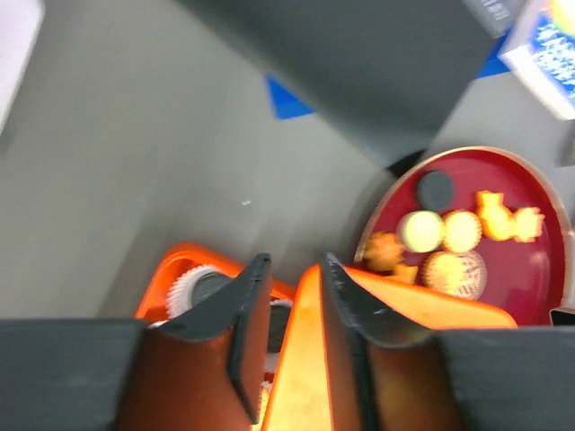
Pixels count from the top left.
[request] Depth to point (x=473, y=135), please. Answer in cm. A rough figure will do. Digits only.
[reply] 41
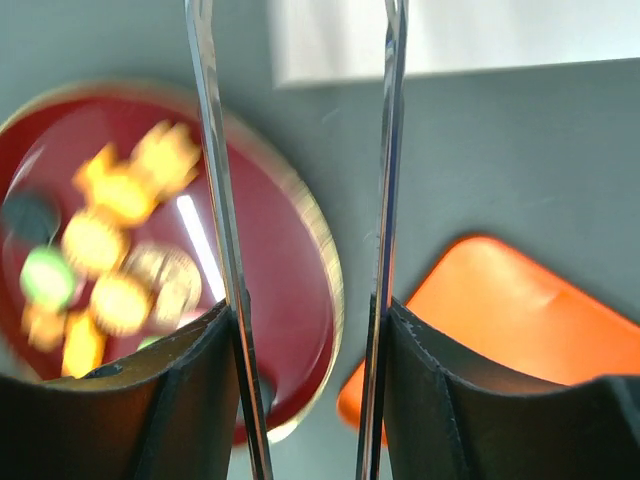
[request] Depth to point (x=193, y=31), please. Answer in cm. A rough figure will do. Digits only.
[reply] 24
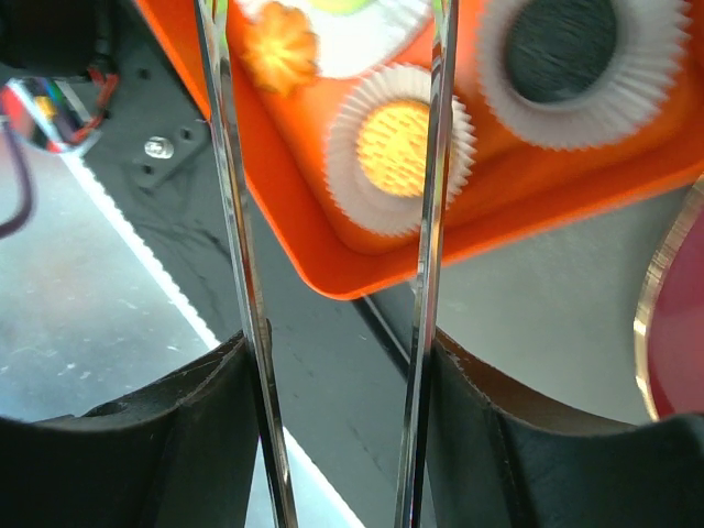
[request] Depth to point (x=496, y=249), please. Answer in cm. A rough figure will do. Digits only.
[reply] 24
